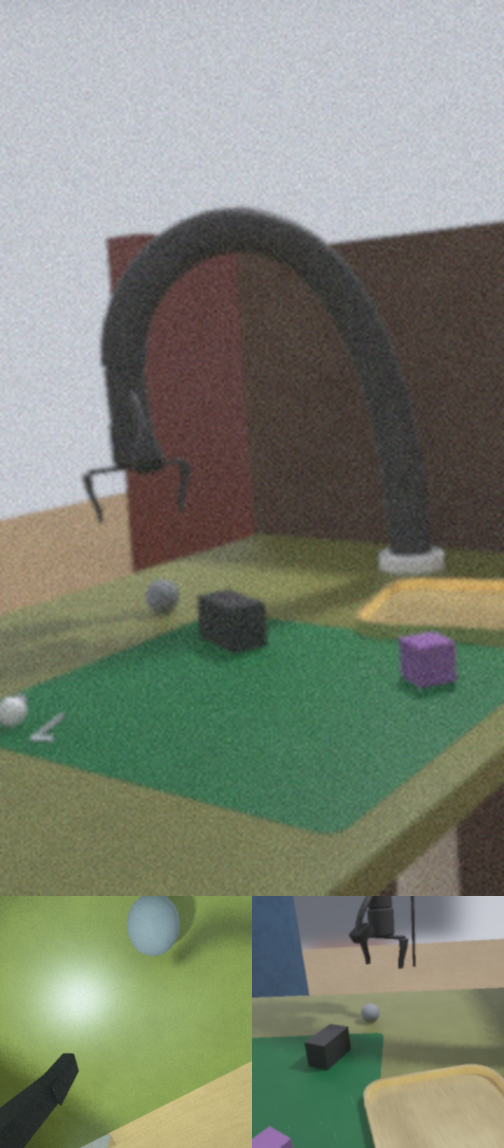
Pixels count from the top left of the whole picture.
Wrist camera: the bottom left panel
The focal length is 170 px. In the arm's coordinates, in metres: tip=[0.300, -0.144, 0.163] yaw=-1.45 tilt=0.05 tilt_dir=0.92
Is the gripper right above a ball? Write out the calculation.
Ball: pixel (153, 924)
Going straight down, the gripper lands at: (164, 998)
Offset right in the image ≈ -0.012 m
Offset up in the image ≈ 0.067 m
Image right, in the arm's axes = (cos(yaw), sin(yaw)) = (cos(-1.45), sin(-1.45)) = (0.121, -0.993)
Image up, in the arm's axes = (-sin(yaw), cos(yaw)) = (0.993, 0.121)
Move = offset right × image right + offset up × image up = -0.012 × (0.121, -0.993) + 0.067 × (0.993, 0.121) = (0.065, 0.020) m
Target = tip + move = (0.300, -0.144) + (0.065, 0.020) = (0.365, -0.124) m
Length of the move = √(0.065² + 0.020²) = 0.068 m
Lined up (within 0.02 m)? 0.068 ≥ 0.02, so no
